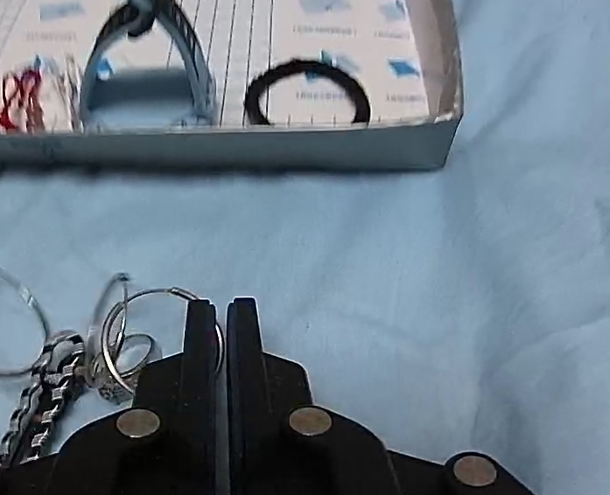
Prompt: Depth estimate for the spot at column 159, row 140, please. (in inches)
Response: 7.5 in.

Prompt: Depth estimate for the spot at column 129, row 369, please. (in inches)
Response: 5.6 in.

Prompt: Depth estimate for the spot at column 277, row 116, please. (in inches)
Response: 8.9 in.

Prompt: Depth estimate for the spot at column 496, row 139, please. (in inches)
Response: 7.9 in.

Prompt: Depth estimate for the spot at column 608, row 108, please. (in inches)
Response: 7.4 in.

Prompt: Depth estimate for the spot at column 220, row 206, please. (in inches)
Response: 7.7 in.

